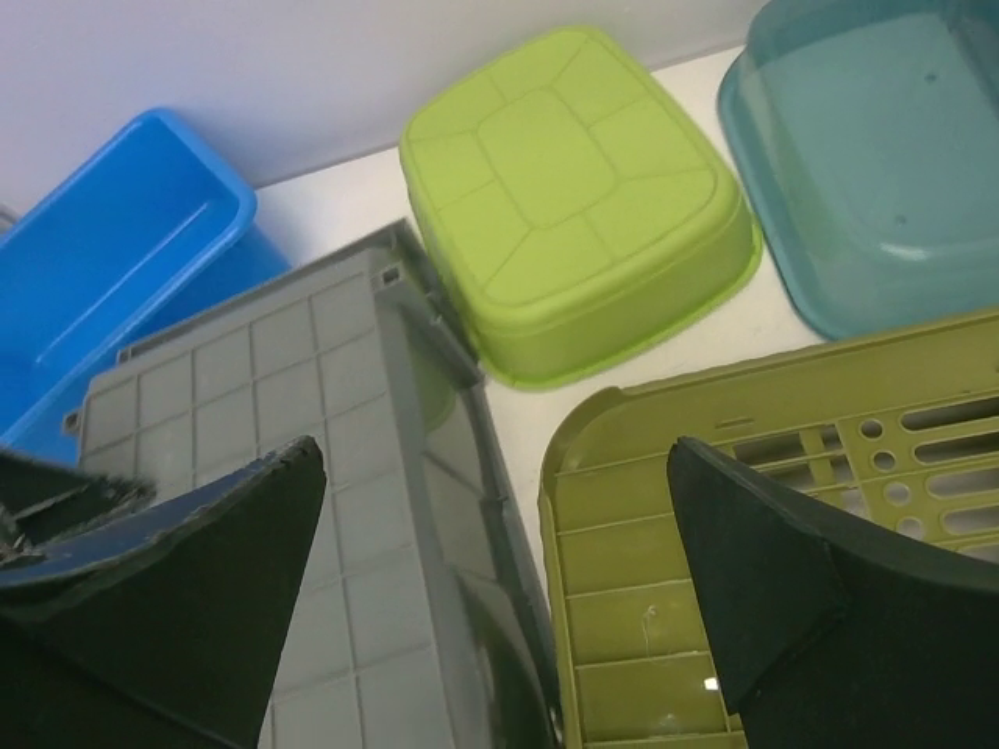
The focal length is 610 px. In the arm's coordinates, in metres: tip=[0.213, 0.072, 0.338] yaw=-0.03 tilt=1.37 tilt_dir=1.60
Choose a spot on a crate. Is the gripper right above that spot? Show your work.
Crate: pixel (417, 646)
Where the gripper would land: (612, 572)
Offset right in the picture ≈ -0.096 m
Offset up in the picture ≈ -0.032 m
Picture right, in the arm's axes = (cos(yaw), sin(yaw)) = (cos(-0.03), sin(-0.03)) = (1.000, -0.030)
Picture up, in the arm's axes = (-sin(yaw), cos(yaw)) = (0.030, 1.000)
Move = offset right * picture right + offset up * picture up = -0.096 * (1.000, -0.030) + (-0.032) * (0.030, 1.000) = (-0.097, -0.029) m
New position = tip + move = (0.213, 0.072) + (-0.097, -0.029) = (0.116, 0.043) m
Distance to move = sqrt((-0.097)^2 + (-0.029)^2) = 0.101 m
Lined up (within 0.02 m)? 0.101 >= 0.02, so no
